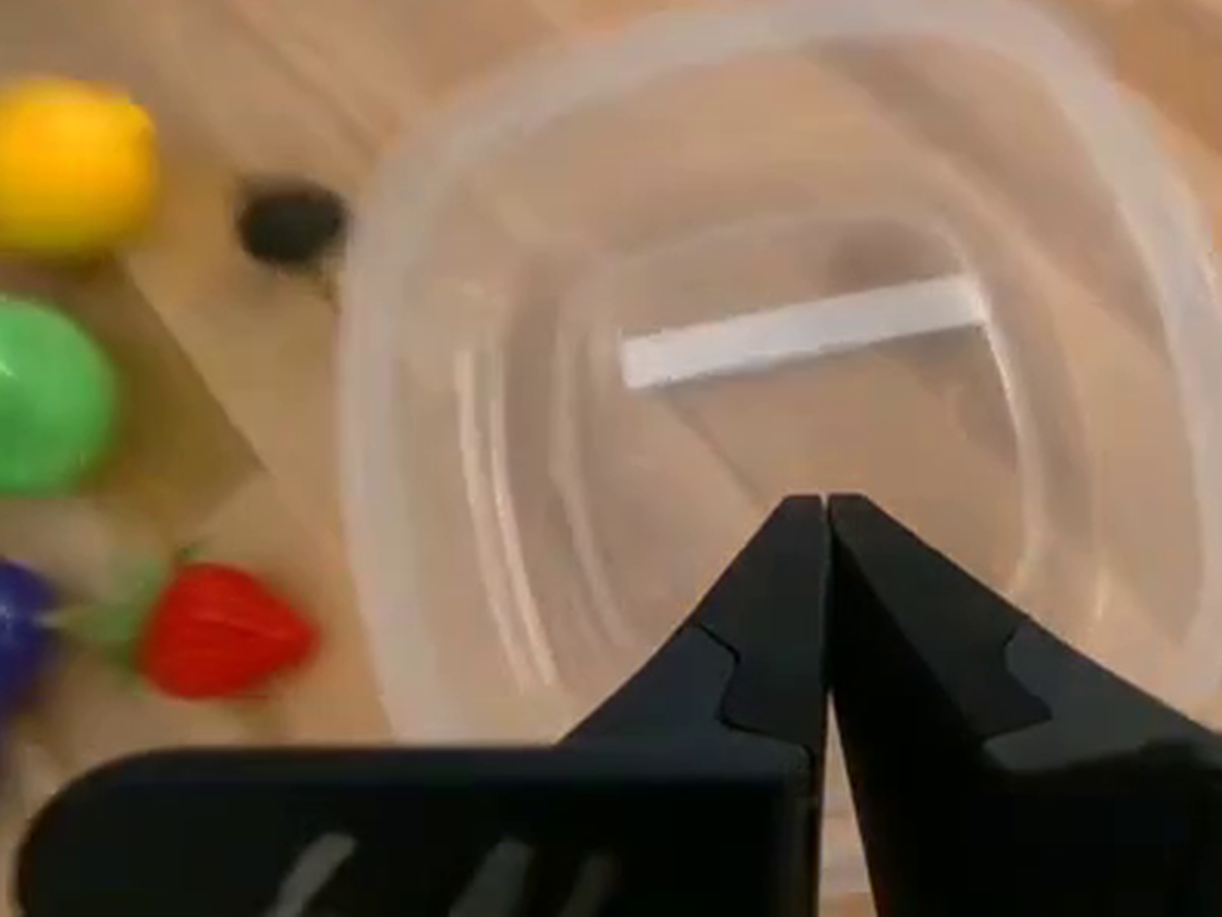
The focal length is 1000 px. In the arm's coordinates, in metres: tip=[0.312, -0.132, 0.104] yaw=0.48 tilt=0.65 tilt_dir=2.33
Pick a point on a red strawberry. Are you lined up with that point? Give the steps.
Red strawberry: pixel (232, 635)
Where the gripper would land, going straight down: (893, 588)
Gap right in the picture ~ -0.148 m
Gap up in the picture ~ -0.011 m
Picture right, in the arm's axes = (cos(yaw), sin(yaw)) = (cos(0.48), sin(0.48)) = (0.887, 0.462)
Picture up, in the arm's axes = (-sin(yaw), cos(yaw)) = (-0.462, 0.887)
Move = gap right * picture right + gap up * picture up = -0.148 * (0.887, 0.462) + (-0.011) * (-0.462, 0.887) = (-0.126, -0.078) m
Goal = tip + move = (0.312, -0.132) + (-0.126, -0.078) = (0.186, -0.210) m
Distance to move = sqrt((-0.126)**2 + (-0.078)**2) = 0.148 m
Lined up (within 0.02 m)? 0.148 >= 0.02, so no
